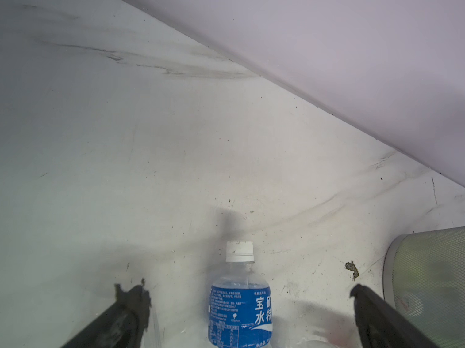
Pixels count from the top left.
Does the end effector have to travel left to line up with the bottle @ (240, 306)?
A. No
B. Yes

B.

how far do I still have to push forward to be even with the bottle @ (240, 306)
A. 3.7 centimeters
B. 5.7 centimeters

B.

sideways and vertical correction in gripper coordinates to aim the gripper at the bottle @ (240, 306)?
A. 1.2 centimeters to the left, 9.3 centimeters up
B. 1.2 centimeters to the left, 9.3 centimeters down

B.

